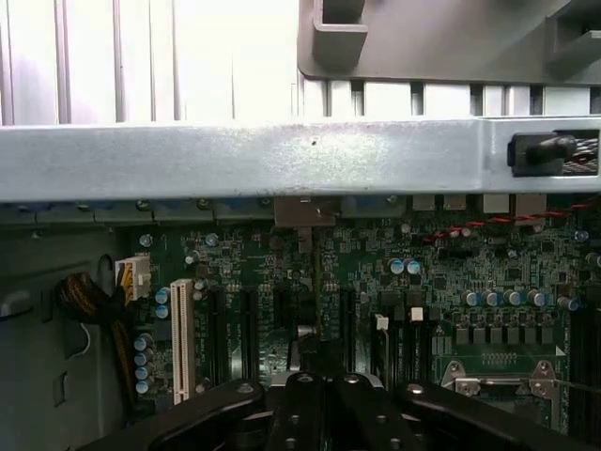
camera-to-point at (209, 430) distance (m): 0.09
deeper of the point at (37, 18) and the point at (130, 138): point at (37, 18)
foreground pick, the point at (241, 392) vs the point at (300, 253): point at (241, 392)
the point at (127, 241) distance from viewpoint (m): 0.23
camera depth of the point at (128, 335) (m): 0.22
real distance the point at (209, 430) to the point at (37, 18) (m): 0.29
